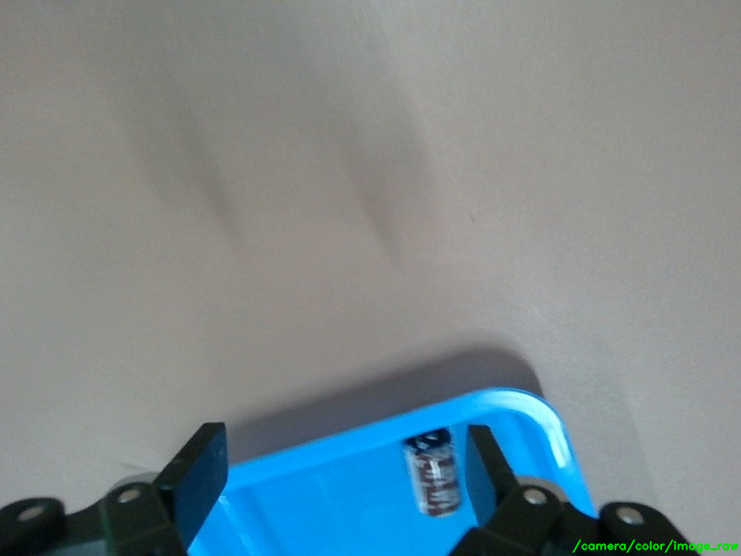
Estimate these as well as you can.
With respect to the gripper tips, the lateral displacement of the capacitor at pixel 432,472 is 4.4 cm right.
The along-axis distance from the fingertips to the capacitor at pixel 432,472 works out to 9.4 cm.
